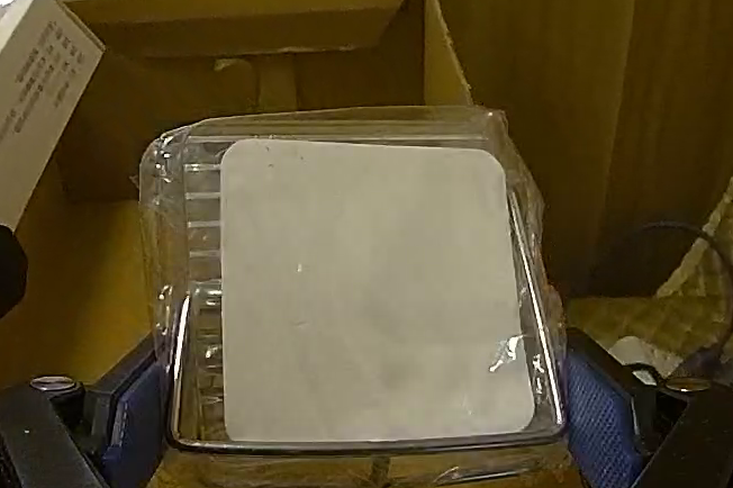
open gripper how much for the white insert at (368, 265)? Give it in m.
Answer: 0.05 m or so.
